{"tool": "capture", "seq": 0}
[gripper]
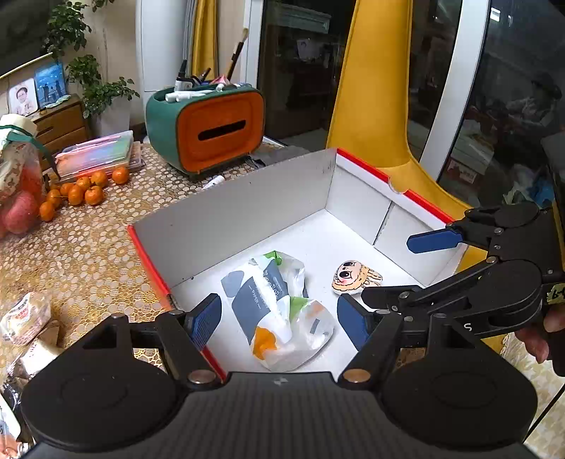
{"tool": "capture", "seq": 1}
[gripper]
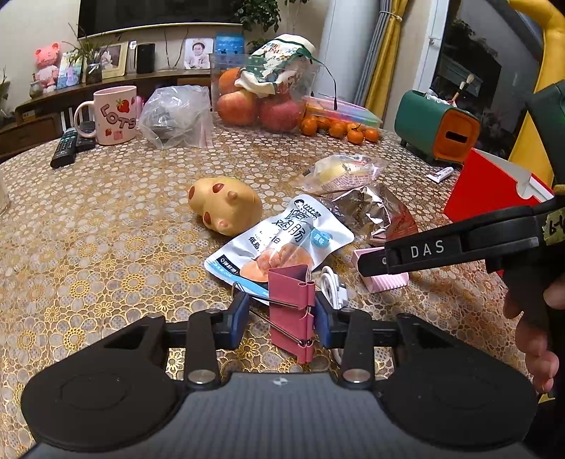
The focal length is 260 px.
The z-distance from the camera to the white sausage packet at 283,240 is 21.1 cm.
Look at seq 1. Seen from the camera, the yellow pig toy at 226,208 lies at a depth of 20.5 cm.
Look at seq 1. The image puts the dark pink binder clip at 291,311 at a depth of 13.8 cm.
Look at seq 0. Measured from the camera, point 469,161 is 112.8 cm away.
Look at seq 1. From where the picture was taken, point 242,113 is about 46.5 cm away.
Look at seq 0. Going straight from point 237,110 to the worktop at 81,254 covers 34.8 cm.
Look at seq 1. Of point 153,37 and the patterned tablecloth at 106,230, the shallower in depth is the patterned tablecloth at 106,230.
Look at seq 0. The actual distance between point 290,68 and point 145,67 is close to 98.5 cm.
